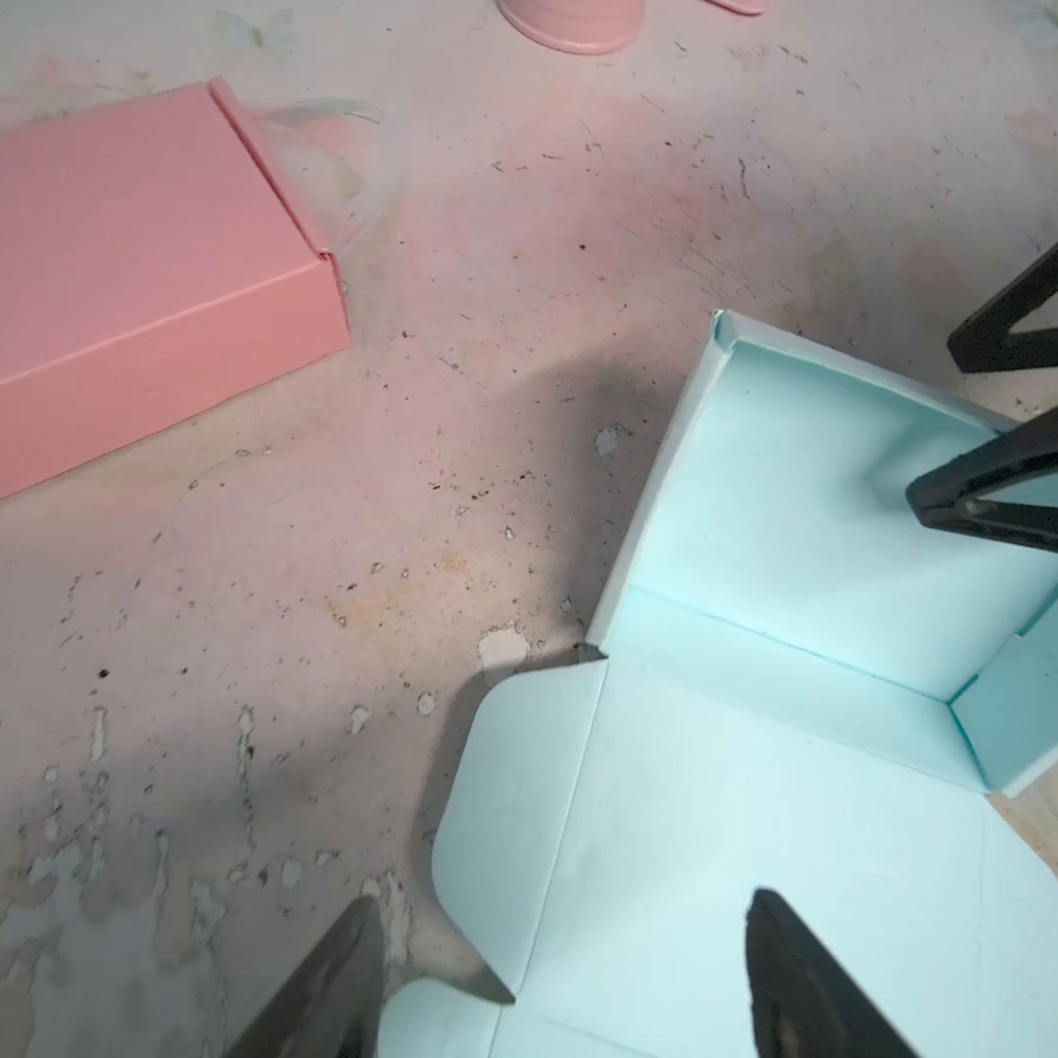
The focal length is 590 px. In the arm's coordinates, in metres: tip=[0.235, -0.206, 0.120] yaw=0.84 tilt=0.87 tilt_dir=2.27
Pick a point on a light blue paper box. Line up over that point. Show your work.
Light blue paper box: at (850, 670)
Where the gripper would land: (500, 882)
Error right in the picture ≈ 0.134 m
Error up in the picture ≈ 0.066 m
Picture right, in the arm's axes = (cos(yaw), sin(yaw)) = (cos(0.84), sin(0.84)) = (0.667, 0.745)
Picture up, in the arm's axes = (-sin(yaw), cos(yaw)) = (-0.745, 0.667)
Move = error right * picture right + error up * picture up = 0.134 * (0.667, 0.745) + 0.066 * (-0.745, 0.667) = (0.040, 0.144) m
Target = tip + move = (0.235, -0.206) + (0.040, 0.144) = (0.275, -0.062) m
Length of the move = sqrt(0.040^2 + 0.144^2) = 0.149 m
Already lined up (within 0.02 m)? 0.149 >= 0.02, so no
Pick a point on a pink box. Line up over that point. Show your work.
Pink box: at (50, 284)
Where the gripper would land: (500, 882)
Error right in the picture ≈ -0.160 m
Error up in the picture ≈ 0.177 m
Picture right, in the arm's axes = (cos(yaw), sin(yaw)) = (cos(0.84), sin(0.84)) = (0.667, 0.745)
Picture up, in the arm's axes = (-sin(yaw), cos(yaw)) = (-0.745, 0.667)
Move = error right * picture right + error up * picture up = -0.160 * (0.667, 0.745) + 0.177 * (-0.745, 0.667) = (-0.239, -0.001) m
Target = tip + move = (0.235, -0.206) + (-0.239, -0.001) = (-0.004, -0.207) m
Length of the move = sqrt((-0.239)^2 + (-0.001)^2) = 0.239 m
Already lined up (within 0.02 m)? 0.239 >= 0.02, so no
